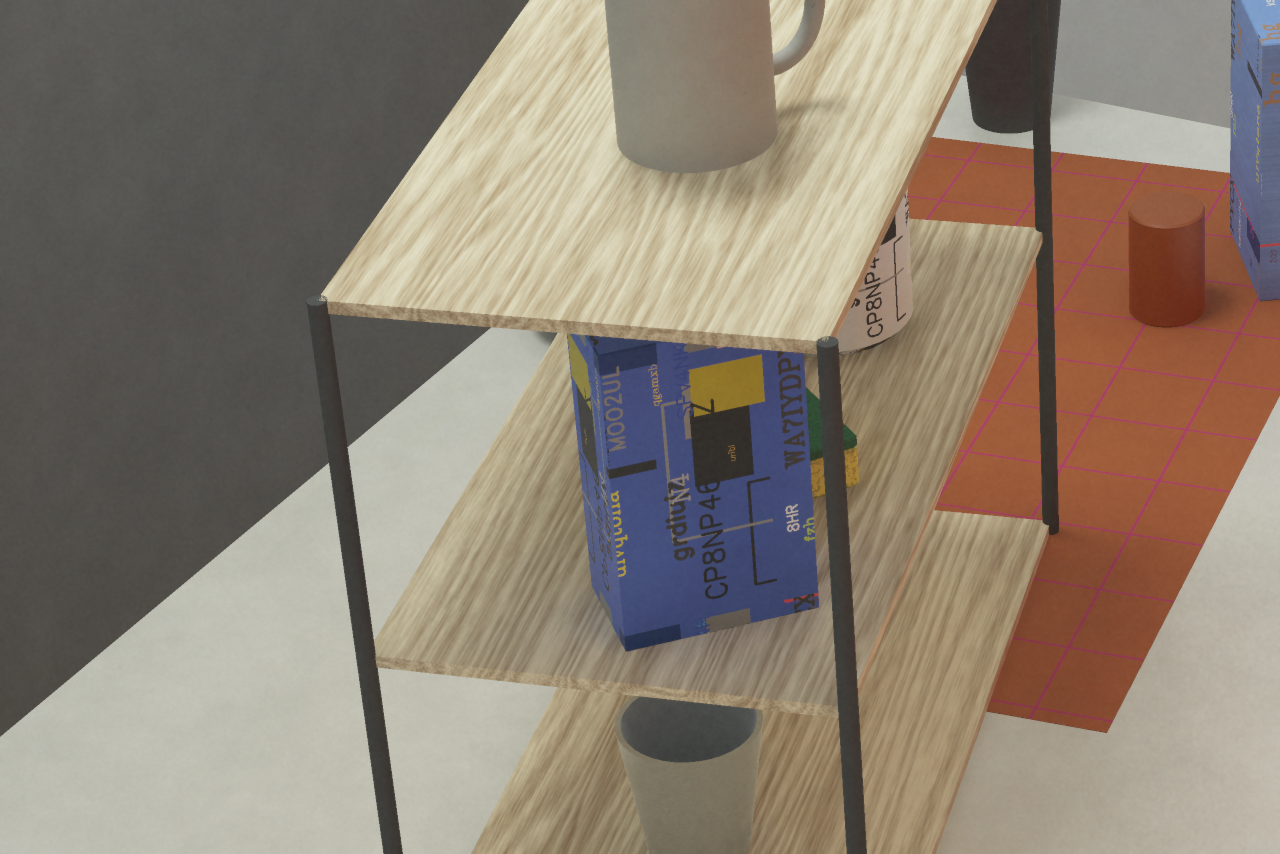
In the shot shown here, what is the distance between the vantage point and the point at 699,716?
192.4 cm

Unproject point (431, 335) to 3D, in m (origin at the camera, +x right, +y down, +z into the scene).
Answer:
(-0.155, -0.068, 2.825)

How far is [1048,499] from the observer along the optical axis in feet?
7.041

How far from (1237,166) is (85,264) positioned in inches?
29.05

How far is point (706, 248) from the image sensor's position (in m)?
1.677

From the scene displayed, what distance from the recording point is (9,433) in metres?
2.423

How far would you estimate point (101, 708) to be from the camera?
2084 mm

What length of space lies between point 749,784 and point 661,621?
0.173 metres

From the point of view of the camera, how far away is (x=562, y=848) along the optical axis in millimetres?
1935

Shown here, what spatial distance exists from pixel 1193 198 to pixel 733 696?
736 mm

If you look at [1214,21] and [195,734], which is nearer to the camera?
[195,734]

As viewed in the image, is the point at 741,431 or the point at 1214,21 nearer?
the point at 741,431

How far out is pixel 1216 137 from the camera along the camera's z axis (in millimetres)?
2554

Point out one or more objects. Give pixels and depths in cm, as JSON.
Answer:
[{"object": "box", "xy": [693, 485], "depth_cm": 171.3}, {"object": "cup", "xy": [691, 773], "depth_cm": 186.0}]

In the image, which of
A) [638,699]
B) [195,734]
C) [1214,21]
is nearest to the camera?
[638,699]

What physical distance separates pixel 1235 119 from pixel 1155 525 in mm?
345

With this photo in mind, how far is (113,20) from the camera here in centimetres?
242.1

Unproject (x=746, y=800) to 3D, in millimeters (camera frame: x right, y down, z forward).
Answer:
(53, 186, 1891)
